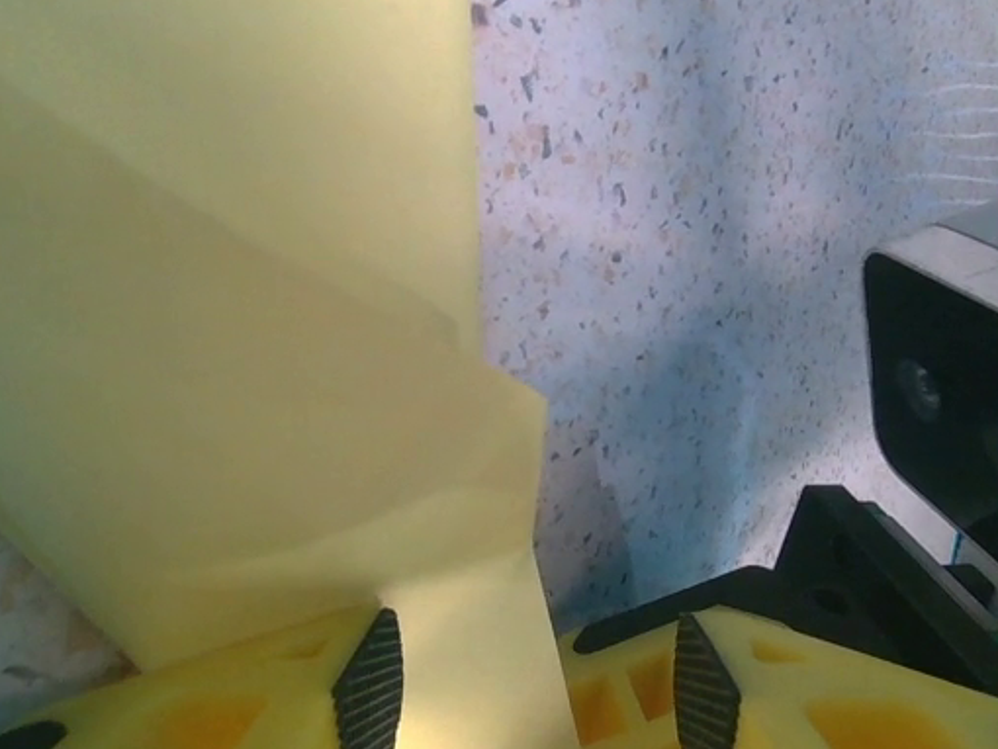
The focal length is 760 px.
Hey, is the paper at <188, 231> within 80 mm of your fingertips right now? yes
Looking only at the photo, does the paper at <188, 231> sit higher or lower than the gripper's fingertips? higher
